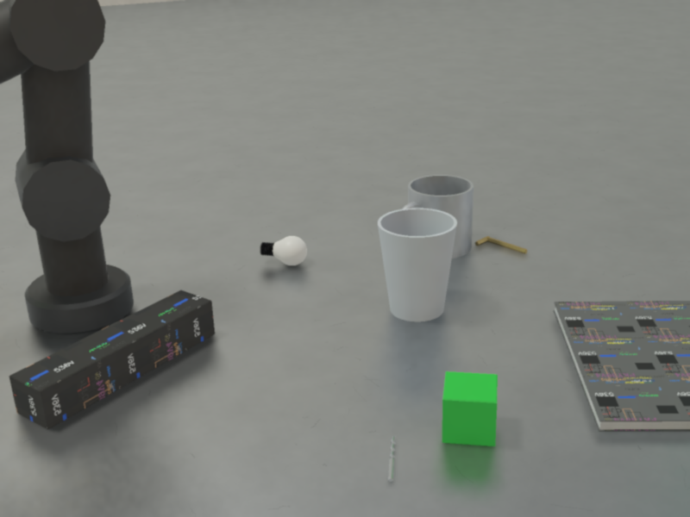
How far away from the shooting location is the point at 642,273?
1.021 metres

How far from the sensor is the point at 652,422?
741 mm

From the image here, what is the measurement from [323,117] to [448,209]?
69.1 centimetres

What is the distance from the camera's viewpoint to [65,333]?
927mm

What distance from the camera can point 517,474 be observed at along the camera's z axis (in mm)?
697

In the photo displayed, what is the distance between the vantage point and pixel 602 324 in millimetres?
891

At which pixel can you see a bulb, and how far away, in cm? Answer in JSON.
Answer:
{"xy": [285, 250], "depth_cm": 105.1}

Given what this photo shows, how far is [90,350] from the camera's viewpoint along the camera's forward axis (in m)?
0.817

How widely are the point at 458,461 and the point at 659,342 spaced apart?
0.873 ft

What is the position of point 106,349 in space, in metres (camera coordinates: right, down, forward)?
(-0.218, 0.083, 0.817)

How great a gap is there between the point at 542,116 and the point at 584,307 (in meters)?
0.793

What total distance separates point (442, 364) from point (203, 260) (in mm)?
371

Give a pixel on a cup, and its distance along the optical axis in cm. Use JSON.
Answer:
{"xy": [417, 260], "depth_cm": 89.4}

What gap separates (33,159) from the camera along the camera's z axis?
0.880 metres

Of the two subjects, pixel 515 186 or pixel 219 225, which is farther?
pixel 515 186

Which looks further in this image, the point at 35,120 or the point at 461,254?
the point at 461,254

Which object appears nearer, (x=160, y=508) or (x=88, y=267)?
(x=160, y=508)

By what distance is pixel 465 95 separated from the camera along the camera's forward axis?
71.37 inches

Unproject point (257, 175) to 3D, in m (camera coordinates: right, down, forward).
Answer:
(-0.136, -0.129, 1.386)
